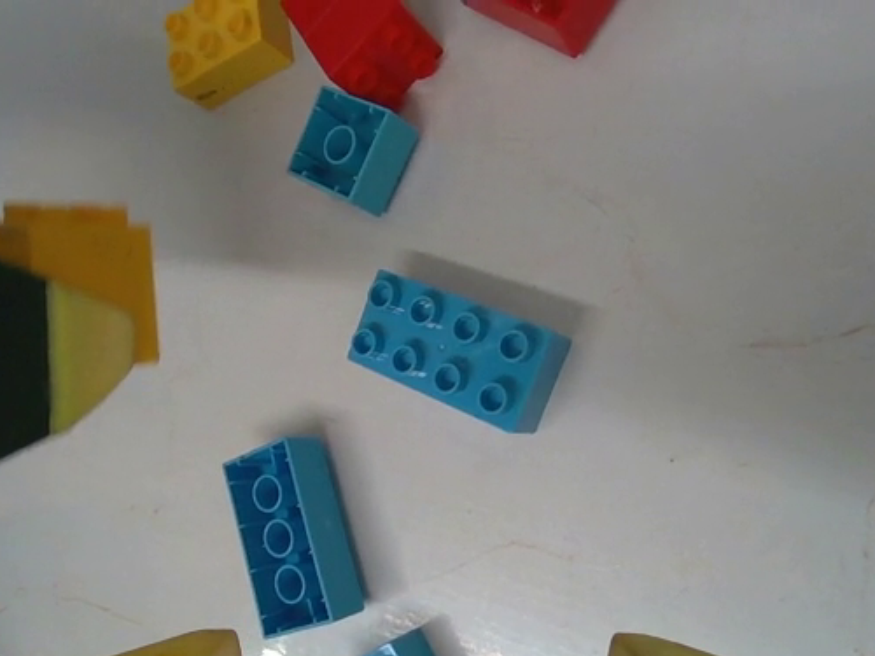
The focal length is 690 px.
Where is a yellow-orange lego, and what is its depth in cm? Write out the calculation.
Pixel: (230, 44)
Edge pixels: (168, 58), (291, 47)
Size in the image = √((291 − 168)² + (58 − 47)²) = 123 px
True size ≈ 5.0 cm
Distance from the camera = focal length × true size / size in the image = 690 × 5.0 / 123 = 28.0 cm
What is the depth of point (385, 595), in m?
0.239
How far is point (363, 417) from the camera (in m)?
0.246
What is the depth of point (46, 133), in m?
0.350
